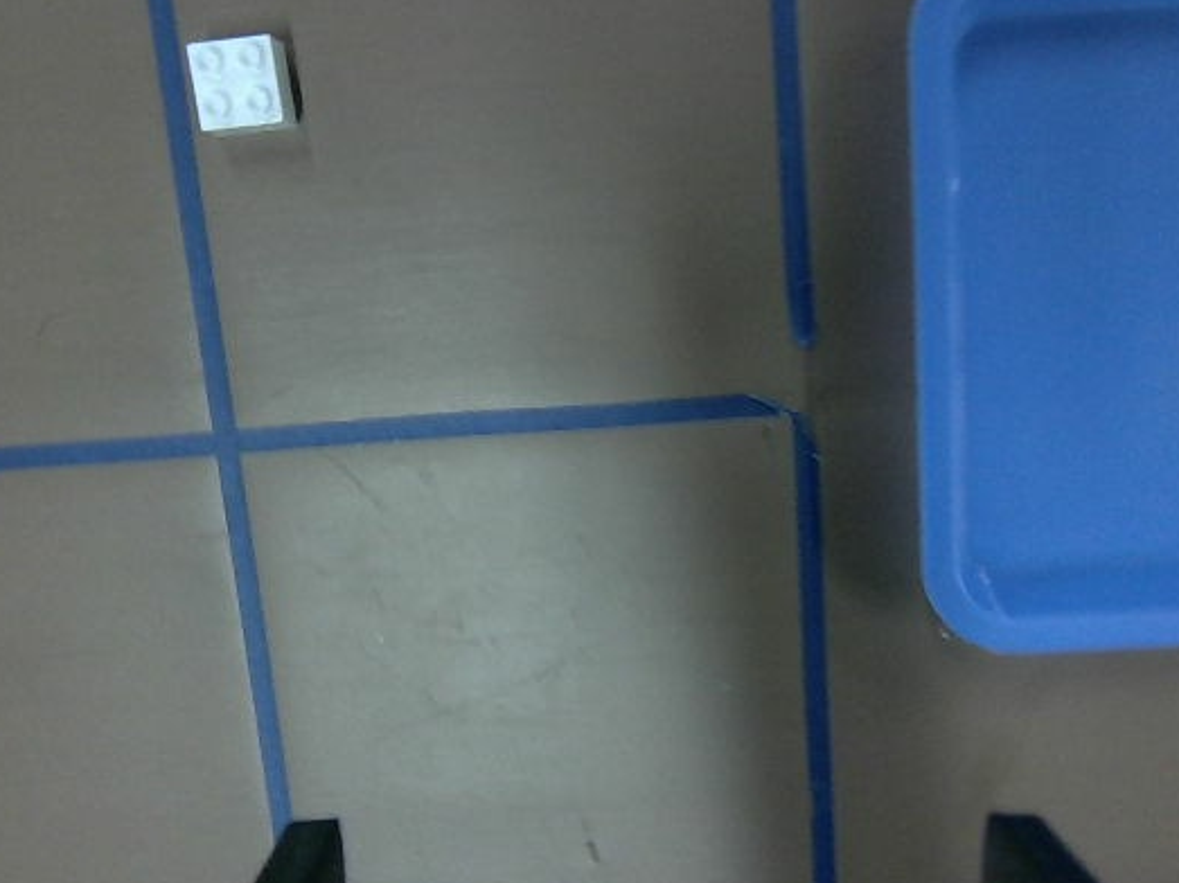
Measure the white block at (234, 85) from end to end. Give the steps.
Real span ≈ 3.5 cm
Edge pixels: (194, 91), (290, 77)
Apparent span = √((290 − 194)² + (91 − 77)²) = 97 px
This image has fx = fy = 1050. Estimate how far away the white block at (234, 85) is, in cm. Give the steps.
Distance = focal length × real span ÷ apparent span = 1050 × 3.5 ÷ 97 = 37.9 cm
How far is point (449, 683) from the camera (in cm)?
45.5
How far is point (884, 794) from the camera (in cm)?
45.9
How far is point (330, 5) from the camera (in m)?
0.403
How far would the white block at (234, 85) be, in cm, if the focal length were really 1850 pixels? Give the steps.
Distance = focal length × real span ÷ apparent span = 1850 × 3.5 ÷ 97 = 66.8 cm
